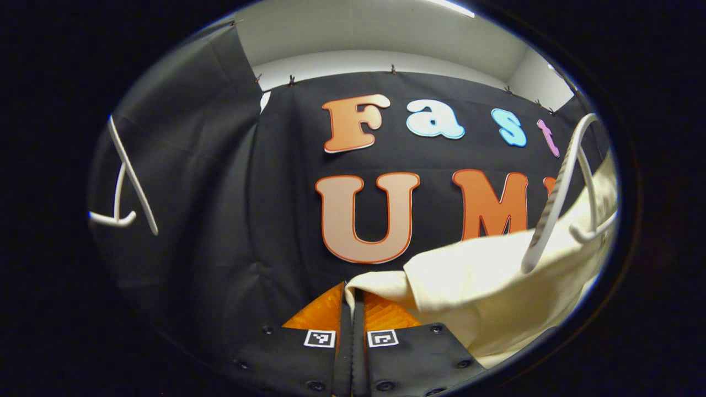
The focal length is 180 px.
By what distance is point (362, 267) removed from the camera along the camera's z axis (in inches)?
20.98

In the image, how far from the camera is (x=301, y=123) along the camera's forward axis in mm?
683

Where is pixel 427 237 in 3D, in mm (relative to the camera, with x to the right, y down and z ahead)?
(243, 135, 521)

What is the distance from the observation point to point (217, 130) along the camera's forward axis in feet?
1.503

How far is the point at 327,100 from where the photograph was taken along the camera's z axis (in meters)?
0.691

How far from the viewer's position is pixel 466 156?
0.533 meters

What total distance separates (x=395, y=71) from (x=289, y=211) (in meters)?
0.953

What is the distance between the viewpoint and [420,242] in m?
0.520

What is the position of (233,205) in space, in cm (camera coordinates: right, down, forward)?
(-42.4, 2.0, 52.7)

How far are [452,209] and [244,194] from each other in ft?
2.449

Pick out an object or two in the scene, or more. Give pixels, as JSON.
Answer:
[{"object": "white hanger", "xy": [552, 209]}, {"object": "cream garment", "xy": [485, 275]}]

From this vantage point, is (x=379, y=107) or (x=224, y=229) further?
(x=379, y=107)

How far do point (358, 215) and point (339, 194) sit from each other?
9.9cm

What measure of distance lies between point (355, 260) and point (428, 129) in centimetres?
59.5

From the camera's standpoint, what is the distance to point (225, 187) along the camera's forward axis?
516 mm

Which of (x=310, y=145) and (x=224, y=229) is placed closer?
(x=224, y=229)

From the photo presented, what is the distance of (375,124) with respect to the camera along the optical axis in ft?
2.024
